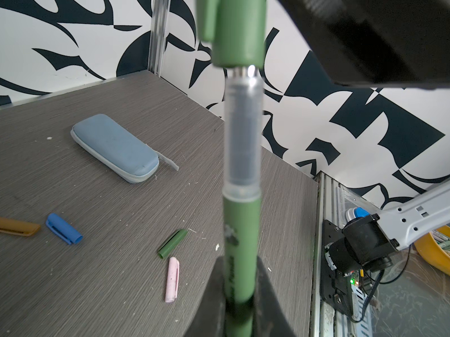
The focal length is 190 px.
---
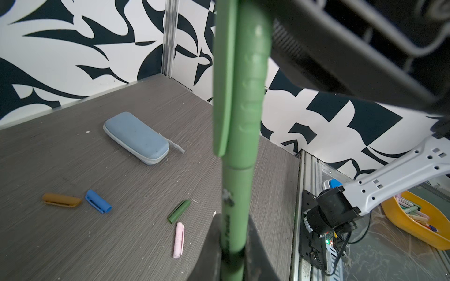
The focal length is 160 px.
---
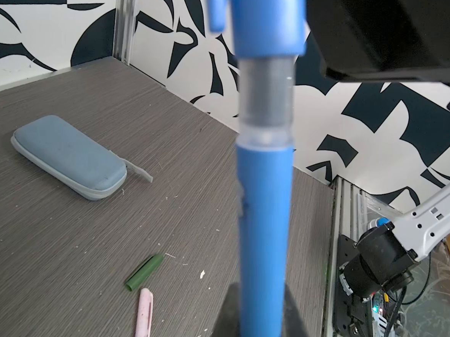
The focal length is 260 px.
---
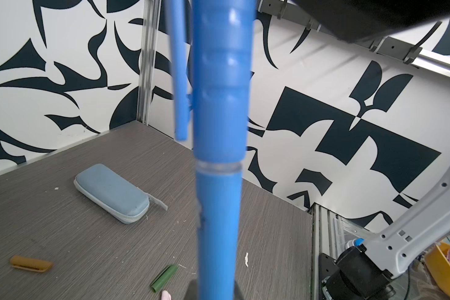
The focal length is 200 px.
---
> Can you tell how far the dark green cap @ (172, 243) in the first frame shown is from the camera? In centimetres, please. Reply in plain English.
Depth: 32.7 cm.
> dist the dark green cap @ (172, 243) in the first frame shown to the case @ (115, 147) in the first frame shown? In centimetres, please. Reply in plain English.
Roughly 20.9 cm.
